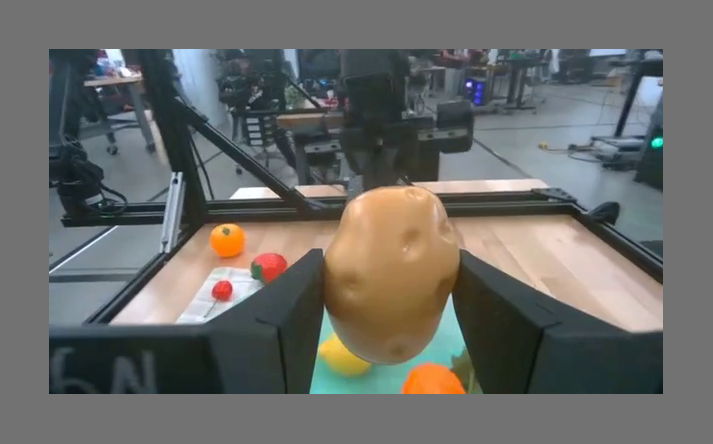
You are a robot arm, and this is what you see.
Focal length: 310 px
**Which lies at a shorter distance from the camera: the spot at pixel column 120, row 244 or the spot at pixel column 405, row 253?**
spot at pixel column 405, row 253

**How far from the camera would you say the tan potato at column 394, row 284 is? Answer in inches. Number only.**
3.5

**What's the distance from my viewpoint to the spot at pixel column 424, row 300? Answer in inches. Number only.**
3.6

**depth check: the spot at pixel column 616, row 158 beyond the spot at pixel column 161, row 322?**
Yes

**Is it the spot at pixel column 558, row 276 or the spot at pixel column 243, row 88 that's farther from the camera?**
spot at pixel column 243, row 88

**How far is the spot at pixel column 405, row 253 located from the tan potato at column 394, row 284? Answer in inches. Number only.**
0.4

